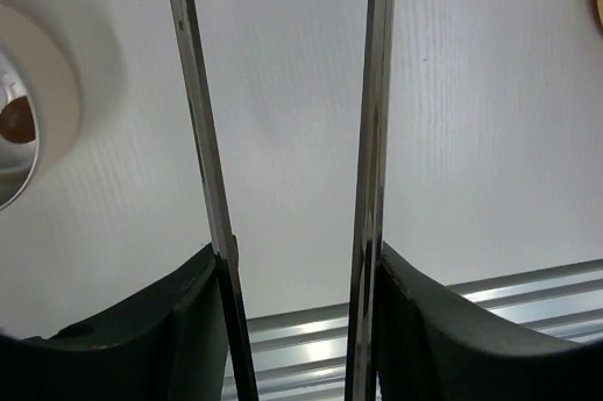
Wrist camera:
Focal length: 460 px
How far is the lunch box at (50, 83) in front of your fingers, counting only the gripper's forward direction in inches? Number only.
4.5

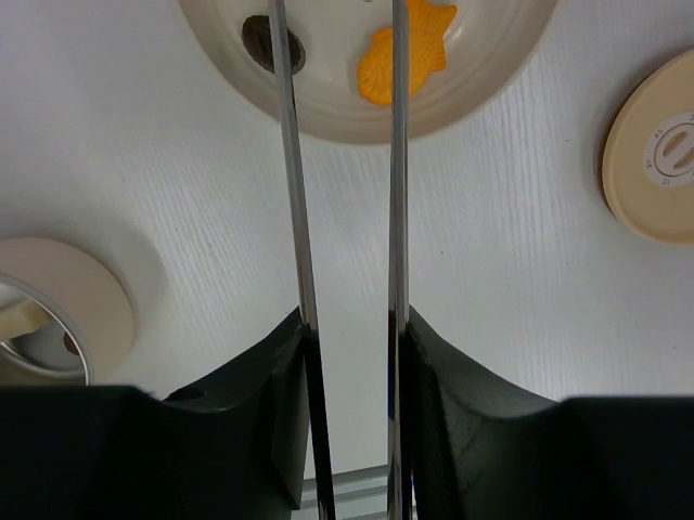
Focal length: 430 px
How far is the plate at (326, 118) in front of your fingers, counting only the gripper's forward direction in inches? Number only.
5.3

